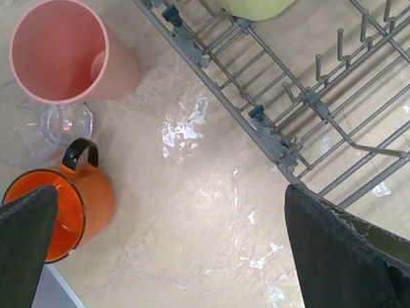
- Which is closest to the pincers, the orange mug @ (68, 201) or the salmon tumbler @ (63, 53)?
- the salmon tumbler
